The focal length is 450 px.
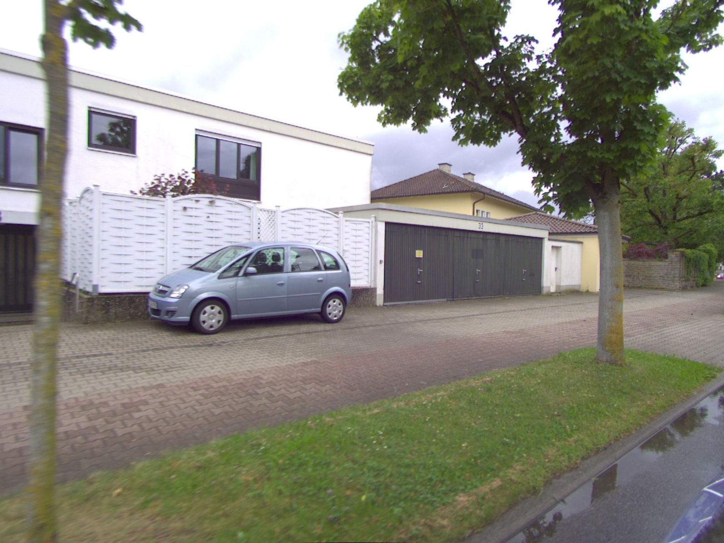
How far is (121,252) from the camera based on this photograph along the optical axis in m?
8.45

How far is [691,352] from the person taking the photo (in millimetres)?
7656

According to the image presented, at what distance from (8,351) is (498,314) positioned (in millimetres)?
9904

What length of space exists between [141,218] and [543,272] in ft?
51.4

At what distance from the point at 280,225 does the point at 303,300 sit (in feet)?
8.73

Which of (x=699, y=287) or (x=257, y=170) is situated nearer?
(x=257, y=170)

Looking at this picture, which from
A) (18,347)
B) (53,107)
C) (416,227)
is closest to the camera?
(53,107)

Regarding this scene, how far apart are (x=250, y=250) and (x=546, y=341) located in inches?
220

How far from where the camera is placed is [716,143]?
30.5m

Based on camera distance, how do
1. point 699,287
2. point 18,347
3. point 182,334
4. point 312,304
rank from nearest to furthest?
point 18,347, point 182,334, point 312,304, point 699,287

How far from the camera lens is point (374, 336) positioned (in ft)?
25.9

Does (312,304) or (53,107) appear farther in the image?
(312,304)

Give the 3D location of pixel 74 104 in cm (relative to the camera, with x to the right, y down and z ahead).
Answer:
(-129, -72, 200)

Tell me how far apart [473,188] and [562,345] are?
79.5 ft

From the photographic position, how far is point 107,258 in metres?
8.30

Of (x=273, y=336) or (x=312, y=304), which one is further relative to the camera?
(x=312, y=304)

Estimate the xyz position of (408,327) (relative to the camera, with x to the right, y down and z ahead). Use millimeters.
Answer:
(933, 1073, 8952)

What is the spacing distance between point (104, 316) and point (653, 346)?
9919 mm

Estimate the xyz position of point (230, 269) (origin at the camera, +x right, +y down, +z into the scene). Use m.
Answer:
(-2.36, -0.03, 8.03)

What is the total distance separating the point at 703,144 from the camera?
101ft

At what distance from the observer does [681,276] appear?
2460cm

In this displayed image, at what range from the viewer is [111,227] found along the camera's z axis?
834 cm

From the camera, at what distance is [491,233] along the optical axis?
53.3ft
